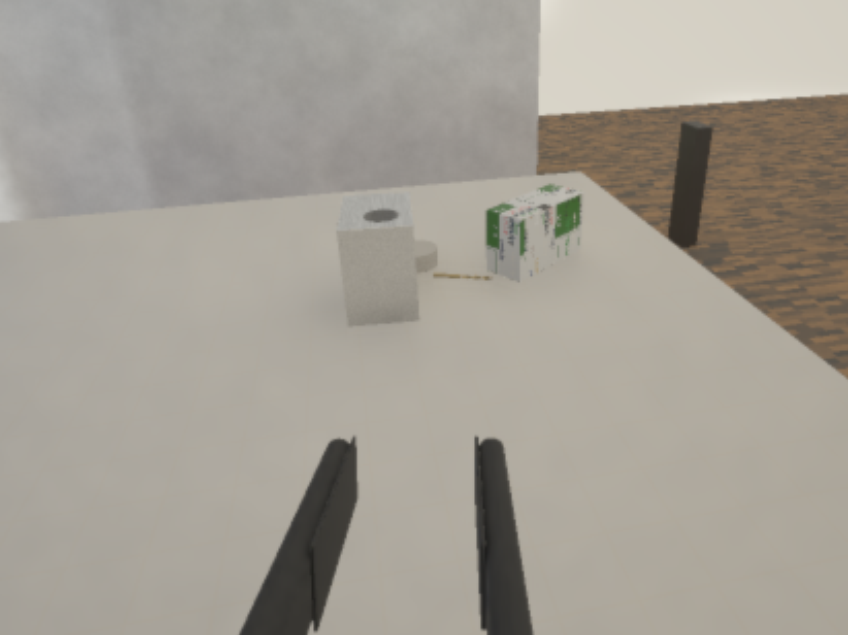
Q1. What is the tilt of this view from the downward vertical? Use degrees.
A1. 60°.

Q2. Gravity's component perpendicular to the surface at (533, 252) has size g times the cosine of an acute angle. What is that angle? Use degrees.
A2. 90°.

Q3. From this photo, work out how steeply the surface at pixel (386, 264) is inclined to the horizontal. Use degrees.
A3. 90°.

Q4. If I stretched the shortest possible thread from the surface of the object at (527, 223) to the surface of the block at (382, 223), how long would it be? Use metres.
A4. 0.063 m.

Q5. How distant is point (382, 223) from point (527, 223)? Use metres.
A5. 0.127 m.

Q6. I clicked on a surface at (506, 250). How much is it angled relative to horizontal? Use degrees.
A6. 90°.

